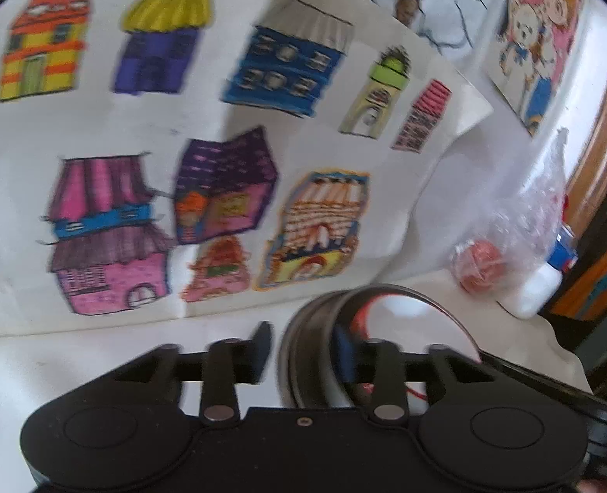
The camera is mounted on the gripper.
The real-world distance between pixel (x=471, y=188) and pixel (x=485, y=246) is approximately 9cm.
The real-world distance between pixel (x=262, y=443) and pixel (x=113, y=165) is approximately 13cm.
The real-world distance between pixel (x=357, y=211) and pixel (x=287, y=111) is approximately 11cm.
